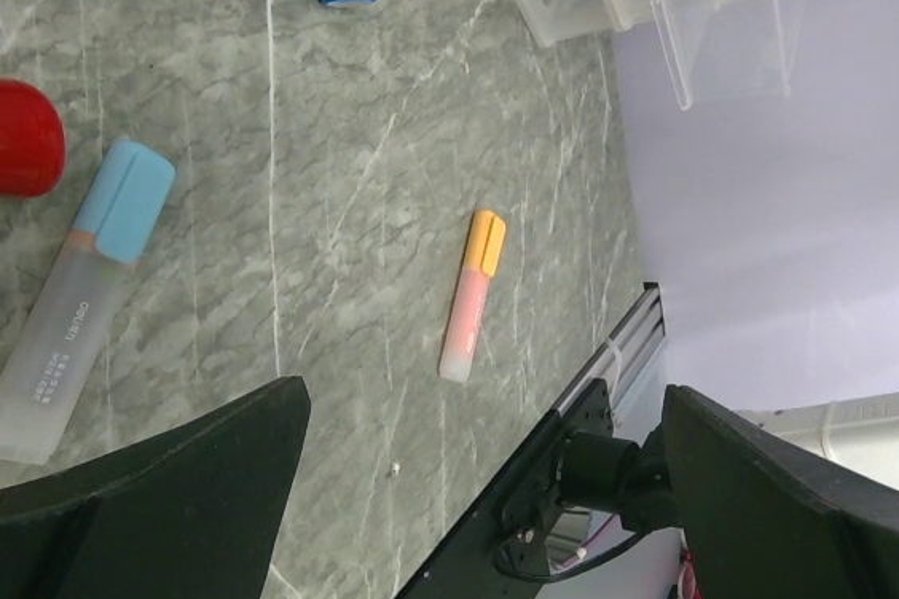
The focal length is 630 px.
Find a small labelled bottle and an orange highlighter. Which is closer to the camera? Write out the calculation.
Small labelled bottle: at (83, 293), depth ≈ 21.4 cm
Orange highlighter: at (486, 233), depth ≈ 42.0 cm
Comparison: 21.4 < 42.0
Closer: small labelled bottle
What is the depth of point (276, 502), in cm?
13.1
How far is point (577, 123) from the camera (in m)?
0.56
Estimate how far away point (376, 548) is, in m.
0.36
